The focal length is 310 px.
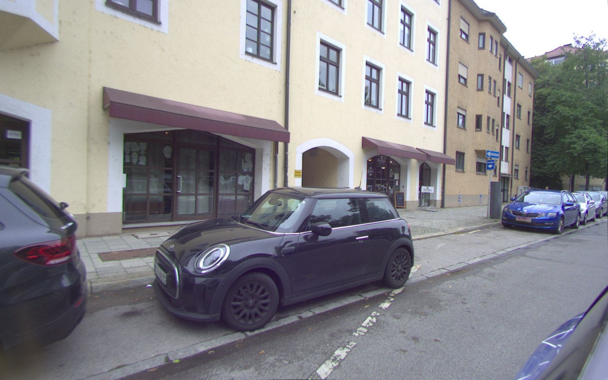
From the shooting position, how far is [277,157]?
1021cm

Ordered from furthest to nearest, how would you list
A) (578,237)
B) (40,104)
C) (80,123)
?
(578,237), (80,123), (40,104)

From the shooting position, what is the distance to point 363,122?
13432 mm

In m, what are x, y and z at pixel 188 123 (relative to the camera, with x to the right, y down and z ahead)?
(-2.69, -1.45, 7.59)

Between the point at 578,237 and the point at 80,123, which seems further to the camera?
the point at 578,237

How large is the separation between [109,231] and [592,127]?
36795mm

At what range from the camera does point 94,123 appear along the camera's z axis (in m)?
6.99

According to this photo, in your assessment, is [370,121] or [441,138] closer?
[370,121]

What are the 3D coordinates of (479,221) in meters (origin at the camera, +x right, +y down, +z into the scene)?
(7.09, 1.32, 12.41)

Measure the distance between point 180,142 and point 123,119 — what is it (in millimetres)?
1576

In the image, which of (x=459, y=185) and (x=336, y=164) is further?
(x=459, y=185)

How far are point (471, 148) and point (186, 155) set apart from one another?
63.6ft

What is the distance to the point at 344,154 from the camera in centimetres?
1302

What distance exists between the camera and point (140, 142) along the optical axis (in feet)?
26.3

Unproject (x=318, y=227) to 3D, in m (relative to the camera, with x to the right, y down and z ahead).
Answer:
(0.30, 0.64, 5.03)

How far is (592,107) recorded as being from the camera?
2807 cm

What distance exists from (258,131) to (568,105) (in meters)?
32.3

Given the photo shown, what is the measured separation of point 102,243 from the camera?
6.22m

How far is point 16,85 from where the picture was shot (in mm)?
6059

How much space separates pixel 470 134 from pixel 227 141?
17782mm

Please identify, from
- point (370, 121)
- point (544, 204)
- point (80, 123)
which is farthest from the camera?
point (370, 121)

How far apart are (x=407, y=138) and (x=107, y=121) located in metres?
13.2

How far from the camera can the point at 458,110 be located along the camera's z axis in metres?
20.0
